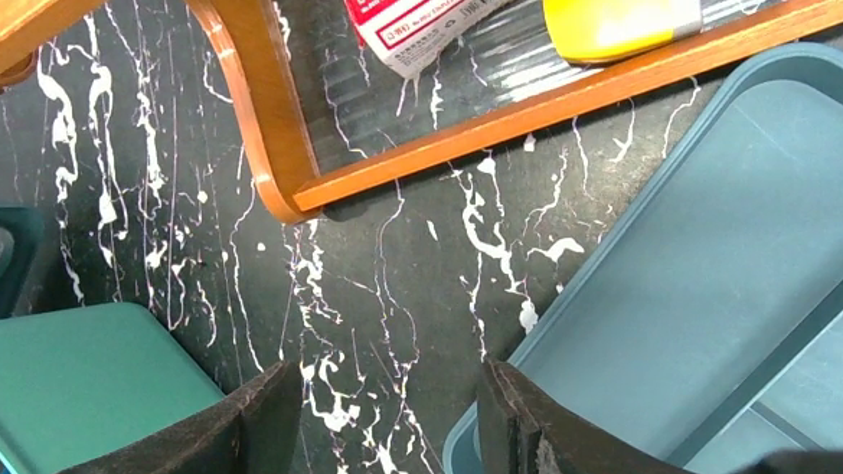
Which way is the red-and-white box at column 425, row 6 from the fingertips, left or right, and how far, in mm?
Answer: Right: 13 millimetres
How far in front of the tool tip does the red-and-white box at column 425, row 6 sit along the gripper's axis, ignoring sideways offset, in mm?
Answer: 147 millimetres
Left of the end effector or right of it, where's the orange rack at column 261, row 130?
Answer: Left
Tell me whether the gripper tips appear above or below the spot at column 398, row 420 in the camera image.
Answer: Above
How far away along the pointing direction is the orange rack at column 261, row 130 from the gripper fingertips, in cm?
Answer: 14.1 centimetres
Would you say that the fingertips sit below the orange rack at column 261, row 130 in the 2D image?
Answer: Yes
